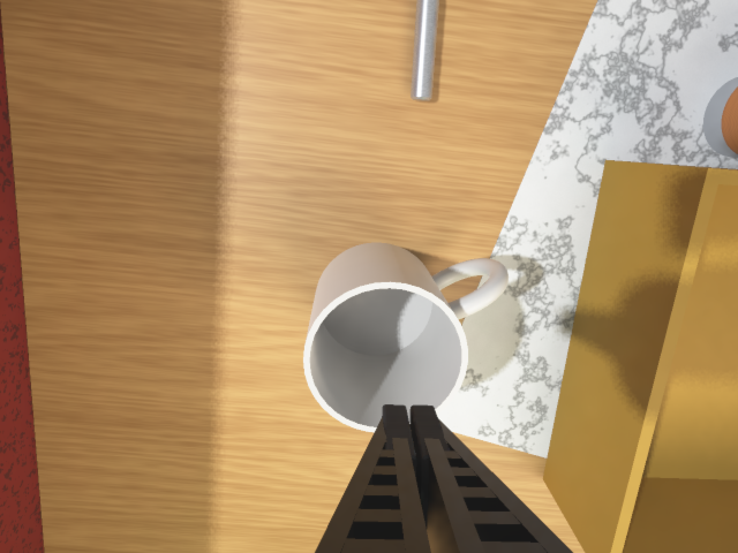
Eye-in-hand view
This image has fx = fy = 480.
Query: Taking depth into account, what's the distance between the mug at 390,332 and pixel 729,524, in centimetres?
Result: ~25.8 cm
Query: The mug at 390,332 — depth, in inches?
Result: ~12.6 in
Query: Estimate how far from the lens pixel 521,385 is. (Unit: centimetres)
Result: ~33.9 cm
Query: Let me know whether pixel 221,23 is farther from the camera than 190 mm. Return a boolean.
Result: True
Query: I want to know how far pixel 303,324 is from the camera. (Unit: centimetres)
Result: ~32.0 cm
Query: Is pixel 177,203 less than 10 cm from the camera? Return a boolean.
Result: False
